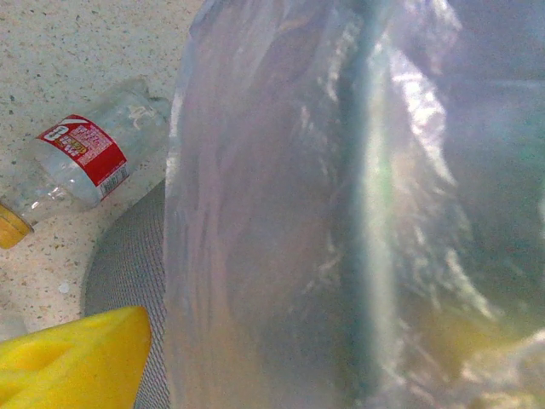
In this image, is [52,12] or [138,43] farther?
[138,43]

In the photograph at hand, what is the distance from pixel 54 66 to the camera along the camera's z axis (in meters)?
0.28

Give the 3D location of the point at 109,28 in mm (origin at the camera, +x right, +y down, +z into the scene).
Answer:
(-159, -171, 320)

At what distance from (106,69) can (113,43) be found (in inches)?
1.24

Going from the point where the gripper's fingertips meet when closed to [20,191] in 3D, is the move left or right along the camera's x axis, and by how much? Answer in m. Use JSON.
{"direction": "left", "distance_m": 0.175}

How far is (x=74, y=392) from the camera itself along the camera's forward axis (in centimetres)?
6.1

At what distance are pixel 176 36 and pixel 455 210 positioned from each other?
15.28 inches

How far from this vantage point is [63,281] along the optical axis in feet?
0.83

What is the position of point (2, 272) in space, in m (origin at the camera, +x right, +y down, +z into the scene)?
(-0.189, 0.048, 0.230)

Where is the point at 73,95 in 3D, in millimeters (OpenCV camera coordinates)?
(-173, -94, 285)

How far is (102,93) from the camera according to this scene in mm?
297

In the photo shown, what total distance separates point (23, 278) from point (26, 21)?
210mm

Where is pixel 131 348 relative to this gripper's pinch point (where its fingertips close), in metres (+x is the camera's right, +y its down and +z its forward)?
(-0.037, 0.002, -0.010)

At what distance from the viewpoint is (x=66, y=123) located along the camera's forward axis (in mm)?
230

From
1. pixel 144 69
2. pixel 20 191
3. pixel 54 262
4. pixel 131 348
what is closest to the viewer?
pixel 131 348

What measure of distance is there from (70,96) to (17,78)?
0.120 ft

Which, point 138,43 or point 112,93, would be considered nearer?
point 112,93

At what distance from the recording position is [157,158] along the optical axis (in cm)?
32.3

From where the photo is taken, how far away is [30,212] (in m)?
0.21

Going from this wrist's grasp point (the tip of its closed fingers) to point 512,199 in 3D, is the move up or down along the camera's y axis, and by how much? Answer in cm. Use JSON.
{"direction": "up", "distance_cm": 3.5}

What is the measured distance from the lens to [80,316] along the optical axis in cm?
25.5

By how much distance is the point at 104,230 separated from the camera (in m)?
0.28

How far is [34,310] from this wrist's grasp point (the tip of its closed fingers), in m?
0.23

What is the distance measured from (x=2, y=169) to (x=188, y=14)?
0.26 meters

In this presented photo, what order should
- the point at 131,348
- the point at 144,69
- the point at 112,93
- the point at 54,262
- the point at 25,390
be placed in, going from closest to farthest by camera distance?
the point at 25,390, the point at 131,348, the point at 54,262, the point at 112,93, the point at 144,69

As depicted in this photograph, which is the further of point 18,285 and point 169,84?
point 169,84

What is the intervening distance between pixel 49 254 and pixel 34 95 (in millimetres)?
130
